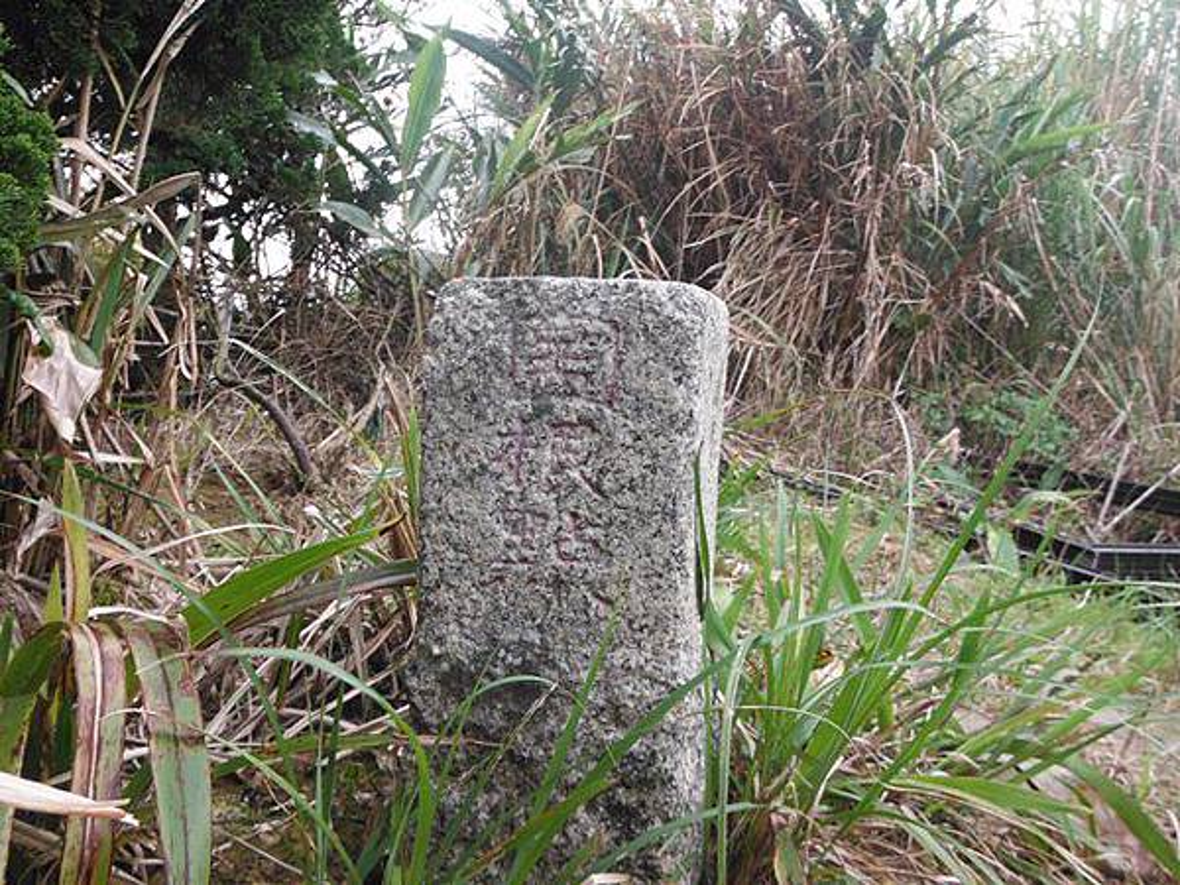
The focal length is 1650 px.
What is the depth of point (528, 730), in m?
0.78
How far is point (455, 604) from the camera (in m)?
0.78
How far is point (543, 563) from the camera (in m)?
0.77
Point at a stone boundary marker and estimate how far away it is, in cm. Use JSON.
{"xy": [573, 531], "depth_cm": 76.9}
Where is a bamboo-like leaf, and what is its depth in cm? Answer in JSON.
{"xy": [260, 585], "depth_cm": 74.1}
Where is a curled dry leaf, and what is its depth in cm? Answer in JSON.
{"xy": [61, 376], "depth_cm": 78.9}
